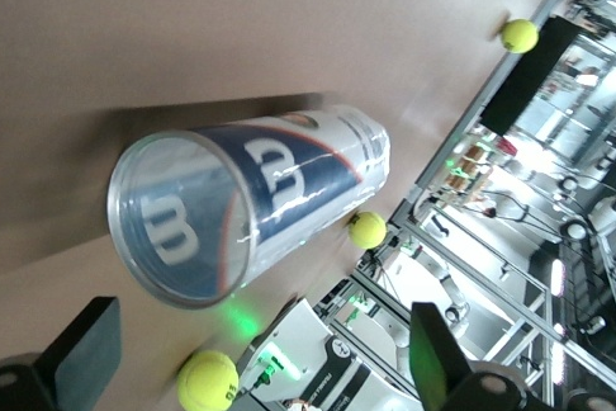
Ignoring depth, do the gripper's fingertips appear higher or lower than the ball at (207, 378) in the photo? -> Higher
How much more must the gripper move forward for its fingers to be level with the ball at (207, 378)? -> 335 mm
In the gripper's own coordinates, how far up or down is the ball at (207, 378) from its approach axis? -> Down 218 mm
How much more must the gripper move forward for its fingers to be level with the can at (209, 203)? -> 61 mm
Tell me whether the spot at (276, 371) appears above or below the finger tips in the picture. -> Below
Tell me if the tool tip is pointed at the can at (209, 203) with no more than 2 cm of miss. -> No
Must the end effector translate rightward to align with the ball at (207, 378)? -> No
